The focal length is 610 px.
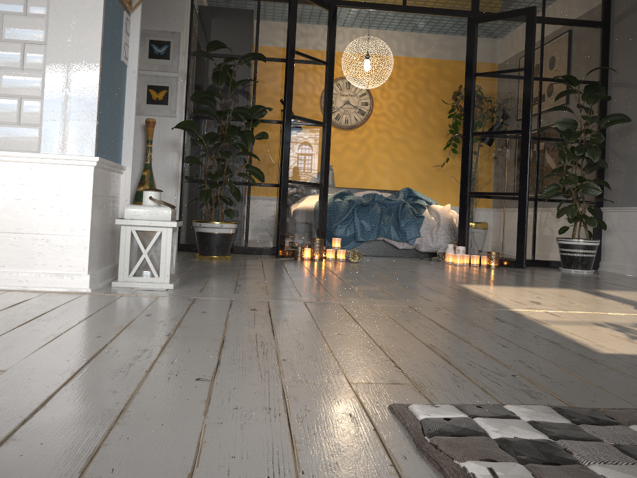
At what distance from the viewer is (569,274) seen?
16.7ft

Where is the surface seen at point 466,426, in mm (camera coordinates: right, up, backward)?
(263, -331, -1108)

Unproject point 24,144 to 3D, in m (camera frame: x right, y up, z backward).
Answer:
(-1.28, 0.41, -2.60)

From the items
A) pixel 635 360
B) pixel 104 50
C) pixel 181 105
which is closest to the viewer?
pixel 635 360

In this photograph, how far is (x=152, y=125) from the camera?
5.01 meters

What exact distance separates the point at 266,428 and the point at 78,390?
1.47 ft

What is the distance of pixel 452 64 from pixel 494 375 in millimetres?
7423

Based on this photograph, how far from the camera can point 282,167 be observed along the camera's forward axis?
16.6 ft

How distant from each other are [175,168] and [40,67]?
2.68 meters

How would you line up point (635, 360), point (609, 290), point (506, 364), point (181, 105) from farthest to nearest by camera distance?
point (181, 105) → point (609, 290) → point (635, 360) → point (506, 364)

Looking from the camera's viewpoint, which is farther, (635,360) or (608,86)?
(608,86)

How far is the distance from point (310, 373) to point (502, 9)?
5.17 metres

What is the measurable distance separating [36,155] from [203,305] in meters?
0.99

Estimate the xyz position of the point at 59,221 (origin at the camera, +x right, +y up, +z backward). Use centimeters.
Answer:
(-114, 8, -265)

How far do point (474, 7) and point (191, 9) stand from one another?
264 centimetres

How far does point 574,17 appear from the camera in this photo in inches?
227

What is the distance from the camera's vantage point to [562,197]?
229 inches

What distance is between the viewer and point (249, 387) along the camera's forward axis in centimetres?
138

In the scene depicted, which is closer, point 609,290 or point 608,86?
point 609,290

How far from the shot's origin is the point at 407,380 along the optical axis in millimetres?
1509

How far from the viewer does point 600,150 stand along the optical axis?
202 inches

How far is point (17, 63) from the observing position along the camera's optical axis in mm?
2578

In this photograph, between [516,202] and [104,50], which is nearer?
[104,50]
